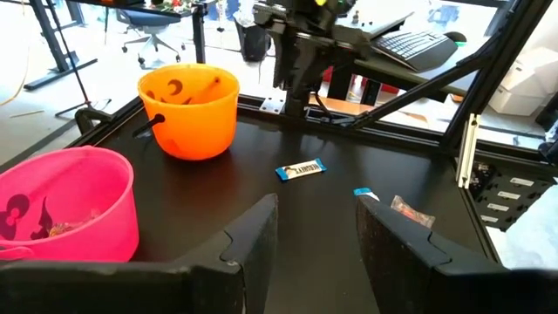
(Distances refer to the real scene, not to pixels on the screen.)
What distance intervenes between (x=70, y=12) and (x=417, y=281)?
15.164ft

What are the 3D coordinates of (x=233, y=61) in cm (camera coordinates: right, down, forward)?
(-53.4, -108.7, 312.0)

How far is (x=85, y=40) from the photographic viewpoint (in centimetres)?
318.9

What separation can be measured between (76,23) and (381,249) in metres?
4.581

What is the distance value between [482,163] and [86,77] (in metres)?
3.077

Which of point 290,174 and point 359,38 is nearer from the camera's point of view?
point 359,38

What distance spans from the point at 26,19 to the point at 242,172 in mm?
4070

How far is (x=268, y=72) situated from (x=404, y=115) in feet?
7.855

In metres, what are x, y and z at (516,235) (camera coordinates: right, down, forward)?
(1.280, 0.410, 1.521)

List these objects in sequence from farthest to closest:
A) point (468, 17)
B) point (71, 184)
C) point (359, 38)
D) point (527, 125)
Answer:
point (468, 17) > point (527, 125) > point (71, 184) > point (359, 38)

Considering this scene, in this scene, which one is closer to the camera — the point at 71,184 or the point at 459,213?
the point at 71,184

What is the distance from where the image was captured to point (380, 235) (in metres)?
0.081

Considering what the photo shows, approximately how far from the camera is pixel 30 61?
8.536 feet

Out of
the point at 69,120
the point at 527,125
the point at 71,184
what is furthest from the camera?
the point at 527,125

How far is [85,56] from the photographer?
290.0 cm

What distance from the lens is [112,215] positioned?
299 millimetres

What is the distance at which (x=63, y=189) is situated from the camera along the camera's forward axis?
0.373 meters

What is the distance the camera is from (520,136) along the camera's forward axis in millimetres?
2448

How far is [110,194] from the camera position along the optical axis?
1.292 ft

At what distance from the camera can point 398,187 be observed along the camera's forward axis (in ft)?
1.761

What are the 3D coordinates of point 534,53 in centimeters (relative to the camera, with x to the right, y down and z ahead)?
(229.9, -96.6, 254.6)

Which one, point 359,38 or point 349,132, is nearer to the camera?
point 359,38

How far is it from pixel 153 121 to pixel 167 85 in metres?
0.130
